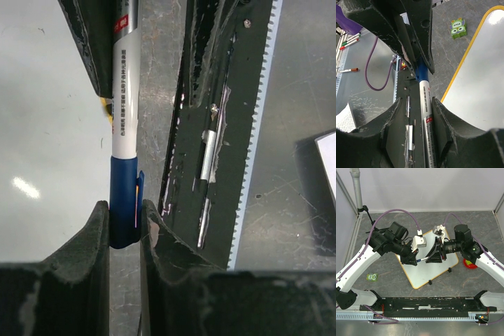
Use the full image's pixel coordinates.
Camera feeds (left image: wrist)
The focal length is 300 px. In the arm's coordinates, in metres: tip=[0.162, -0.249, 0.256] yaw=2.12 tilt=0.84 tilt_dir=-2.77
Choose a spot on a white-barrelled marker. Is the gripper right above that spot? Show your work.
White-barrelled marker: pixel (124, 105)
Where the gripper would land: (125, 207)
Offset right in the picture ≈ -0.007 m
Offset up in the picture ≈ 0.044 m
Picture right, in the arm's axes = (cos(yaw), sin(yaw)) = (cos(2.12), sin(2.12)) = (-0.522, 0.853)
Picture up, in the arm's axes = (-sin(yaw), cos(yaw)) = (-0.853, -0.522)
Move = offset right · picture right + offset up · picture up = -0.007 · (-0.522, 0.853) + 0.044 · (-0.853, -0.522) = (-0.034, -0.029) m
Target = tip + move = (0.162, -0.249) + (-0.034, -0.029) = (0.128, -0.278) m
Length of the move = √((-0.034)² + (-0.029)²) = 0.045 m
Lined up (within 0.02 m)? 0.045 ≥ 0.02, so no
